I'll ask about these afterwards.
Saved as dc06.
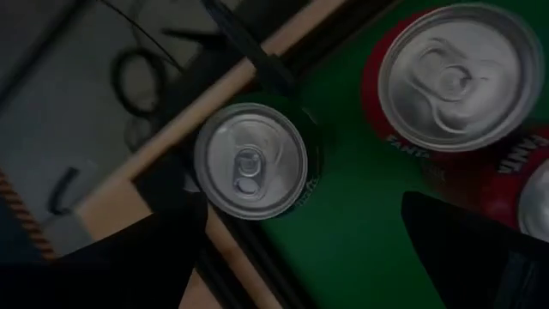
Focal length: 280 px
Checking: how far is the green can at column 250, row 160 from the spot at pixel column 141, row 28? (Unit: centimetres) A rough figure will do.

130

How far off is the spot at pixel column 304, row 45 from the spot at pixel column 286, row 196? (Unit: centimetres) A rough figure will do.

14

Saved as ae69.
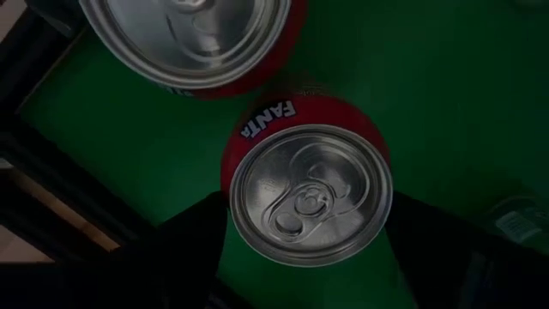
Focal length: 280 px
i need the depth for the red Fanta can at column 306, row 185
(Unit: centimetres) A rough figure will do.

9

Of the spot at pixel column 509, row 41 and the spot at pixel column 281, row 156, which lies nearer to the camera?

spot at pixel column 281, row 156

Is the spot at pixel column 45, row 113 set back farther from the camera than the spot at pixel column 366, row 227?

Yes.

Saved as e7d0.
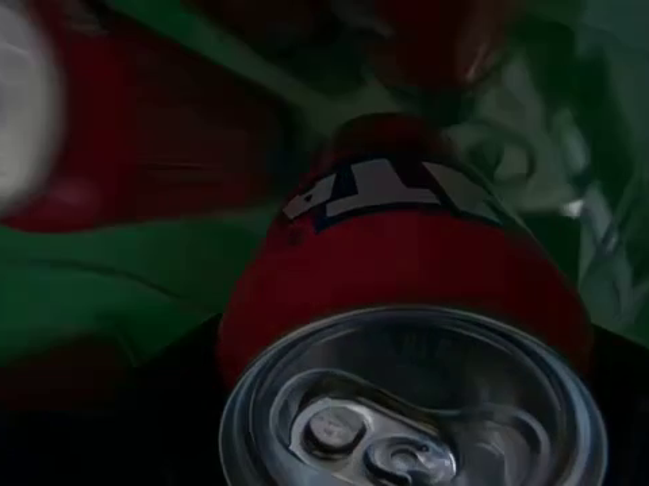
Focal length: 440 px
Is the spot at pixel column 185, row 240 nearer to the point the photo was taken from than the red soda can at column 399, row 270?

No.

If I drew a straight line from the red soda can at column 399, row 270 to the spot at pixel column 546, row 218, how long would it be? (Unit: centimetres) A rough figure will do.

15

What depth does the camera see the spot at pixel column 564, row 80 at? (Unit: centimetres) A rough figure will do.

17

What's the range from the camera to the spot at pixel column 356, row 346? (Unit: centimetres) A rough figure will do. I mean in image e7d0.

6

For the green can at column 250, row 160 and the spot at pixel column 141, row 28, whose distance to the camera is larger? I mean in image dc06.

spot at pixel column 141, row 28

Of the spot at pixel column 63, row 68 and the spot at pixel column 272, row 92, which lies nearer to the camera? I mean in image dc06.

spot at pixel column 272, row 92

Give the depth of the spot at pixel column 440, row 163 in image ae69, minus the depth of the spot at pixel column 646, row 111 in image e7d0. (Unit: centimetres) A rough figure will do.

5

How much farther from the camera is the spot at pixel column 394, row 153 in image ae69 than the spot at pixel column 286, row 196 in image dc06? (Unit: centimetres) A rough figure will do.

9

